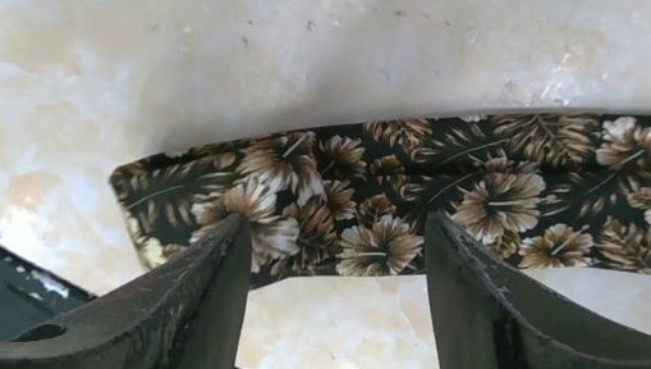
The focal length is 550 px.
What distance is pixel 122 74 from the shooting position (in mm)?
189

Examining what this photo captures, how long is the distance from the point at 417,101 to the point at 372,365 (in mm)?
105

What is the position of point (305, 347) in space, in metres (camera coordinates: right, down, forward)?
(-0.008, 0.063, 0.219)

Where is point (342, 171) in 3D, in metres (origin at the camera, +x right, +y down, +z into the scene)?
(0.006, -0.005, 0.181)

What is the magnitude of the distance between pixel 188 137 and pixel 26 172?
0.214 feet

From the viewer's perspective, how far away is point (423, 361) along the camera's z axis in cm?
21.4

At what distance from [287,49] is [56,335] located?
0.405ft

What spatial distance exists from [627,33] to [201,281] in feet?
0.474

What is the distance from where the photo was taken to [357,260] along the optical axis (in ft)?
0.604

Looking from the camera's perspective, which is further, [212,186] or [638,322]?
[638,322]

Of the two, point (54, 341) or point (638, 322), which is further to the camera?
point (638, 322)

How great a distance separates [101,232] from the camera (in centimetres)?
21.3

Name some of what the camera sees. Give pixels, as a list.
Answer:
- tie (526, 190)

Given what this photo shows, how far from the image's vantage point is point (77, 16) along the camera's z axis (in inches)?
7.26

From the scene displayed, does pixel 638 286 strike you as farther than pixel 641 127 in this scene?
Yes

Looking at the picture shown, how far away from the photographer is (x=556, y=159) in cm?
17.5

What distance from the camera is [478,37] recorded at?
0.553 feet

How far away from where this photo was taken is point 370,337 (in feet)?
0.701
